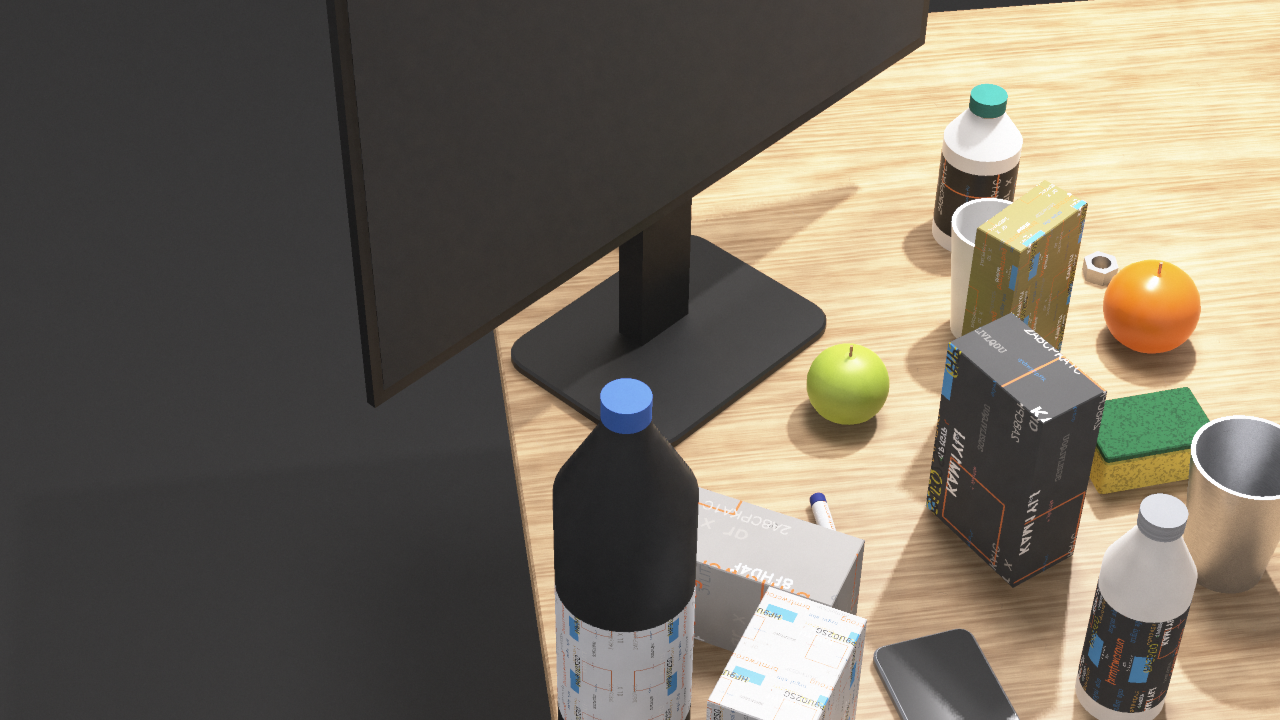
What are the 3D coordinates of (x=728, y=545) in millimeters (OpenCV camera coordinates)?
(60, 126, 1489)

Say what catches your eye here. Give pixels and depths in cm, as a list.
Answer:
- nut (1099, 268): 181.3 cm
- box (1013, 448): 149.9 cm

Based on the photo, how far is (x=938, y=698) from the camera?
4.869 ft

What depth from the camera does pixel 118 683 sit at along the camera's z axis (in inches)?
95.04

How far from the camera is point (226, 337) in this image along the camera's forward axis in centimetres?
283.7

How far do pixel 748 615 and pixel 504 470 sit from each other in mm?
1197

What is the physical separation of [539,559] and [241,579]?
3.363 ft

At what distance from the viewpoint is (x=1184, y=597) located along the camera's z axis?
1.399 metres

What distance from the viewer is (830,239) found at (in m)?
1.859

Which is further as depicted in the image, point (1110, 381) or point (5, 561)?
point (5, 561)

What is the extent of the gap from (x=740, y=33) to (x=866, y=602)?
1.395 feet

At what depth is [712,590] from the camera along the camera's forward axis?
4.887ft

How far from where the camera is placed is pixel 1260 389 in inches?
67.95

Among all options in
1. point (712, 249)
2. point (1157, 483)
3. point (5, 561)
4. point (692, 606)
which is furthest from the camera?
point (5, 561)

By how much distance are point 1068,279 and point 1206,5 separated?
1.924 feet

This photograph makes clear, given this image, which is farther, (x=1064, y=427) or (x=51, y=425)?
(x=51, y=425)

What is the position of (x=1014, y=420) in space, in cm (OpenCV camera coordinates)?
(25.4, 4.1, 148.5)

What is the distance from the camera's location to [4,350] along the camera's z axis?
281.4 cm
